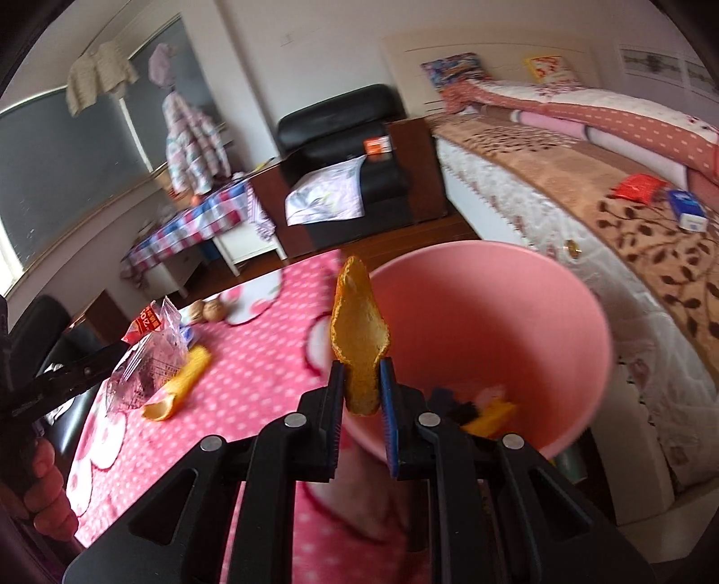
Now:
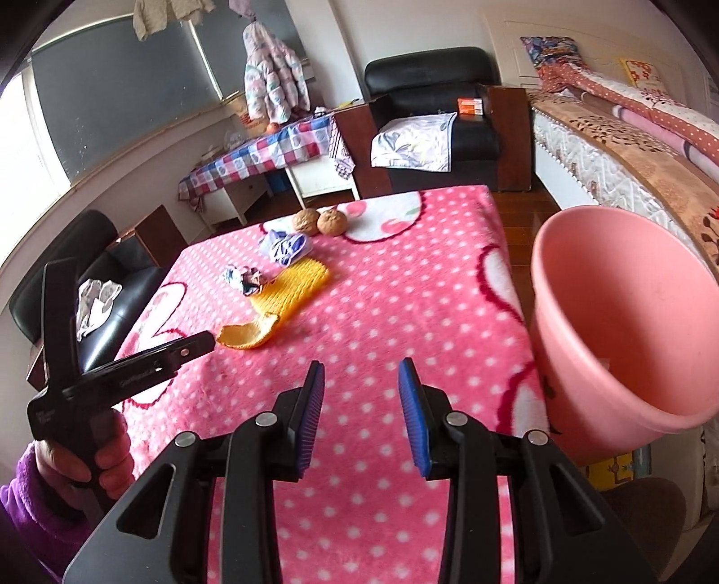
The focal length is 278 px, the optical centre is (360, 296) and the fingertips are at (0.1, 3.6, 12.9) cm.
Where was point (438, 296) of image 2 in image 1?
[276, 368]
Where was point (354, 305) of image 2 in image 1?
[224, 381]
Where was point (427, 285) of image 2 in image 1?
[271, 359]
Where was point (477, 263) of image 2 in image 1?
[305, 335]
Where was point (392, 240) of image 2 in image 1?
[256, 320]
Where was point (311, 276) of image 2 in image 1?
[198, 360]
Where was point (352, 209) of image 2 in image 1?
[232, 294]
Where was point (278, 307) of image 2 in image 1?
[176, 388]
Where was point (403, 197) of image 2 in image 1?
[268, 278]
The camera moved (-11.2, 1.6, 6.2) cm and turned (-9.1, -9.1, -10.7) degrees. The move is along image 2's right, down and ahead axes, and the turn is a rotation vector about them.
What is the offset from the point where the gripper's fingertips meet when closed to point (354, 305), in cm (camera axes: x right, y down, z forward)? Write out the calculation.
Same point in image 1: (224, 381)
Lens distortion: too large to triangulate
Estimated depth ≈ 24.3 cm
Right of the camera = (x - centre x) * depth / focal length = (354 - 360) * 24.3 / 278 = -0.5 cm
Down from the camera = (y - centre y) * depth / focal length = (305 - 296) * 24.3 / 278 = 0.8 cm
From the fingertips = (right, down, depth) - fingertips = (-0.5, 0.8, 24.3) - (0.1, 3.6, 12.9) = (-0.6, -2.8, 11.4) cm
Would the fingertips close on that exact spot? no
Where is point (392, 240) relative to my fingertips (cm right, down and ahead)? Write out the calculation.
Same point in image 1: (256, 320)
Lens distortion: too large to triangulate
Estimated depth ≈ 29.4 cm
Right of the camera = (x - centre x) * depth / focal length = (392 - 360) * 29.4 / 278 = 3.4 cm
Down from the camera = (y - centre y) * depth / focal length = (240 - 296) * 29.4 / 278 = -5.9 cm
From the fingertips = (right, down, depth) - fingertips = (3.4, -5.9, 29.4) - (0.1, 3.6, 12.9) = (3.3, -9.5, 16.5) cm
Would the fingertips close on that exact spot? no
